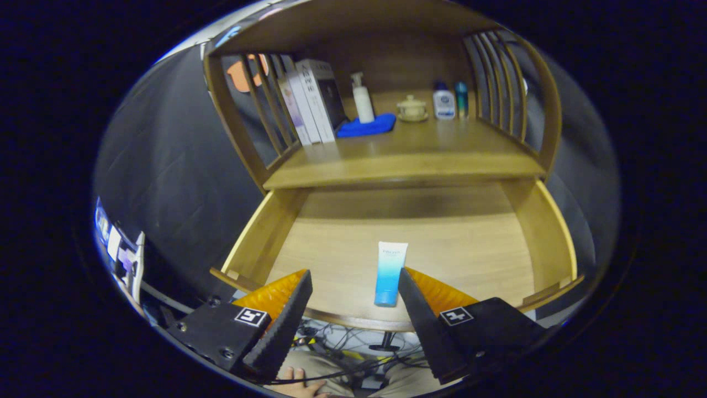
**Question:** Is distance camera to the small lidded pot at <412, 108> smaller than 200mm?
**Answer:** No.

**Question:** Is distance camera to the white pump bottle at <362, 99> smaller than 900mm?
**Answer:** Yes.

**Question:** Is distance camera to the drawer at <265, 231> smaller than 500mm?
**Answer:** Yes.

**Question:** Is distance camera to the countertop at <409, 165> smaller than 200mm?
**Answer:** No.

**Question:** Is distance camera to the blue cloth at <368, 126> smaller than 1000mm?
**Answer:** Yes.

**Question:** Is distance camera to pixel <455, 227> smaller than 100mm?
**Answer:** No.

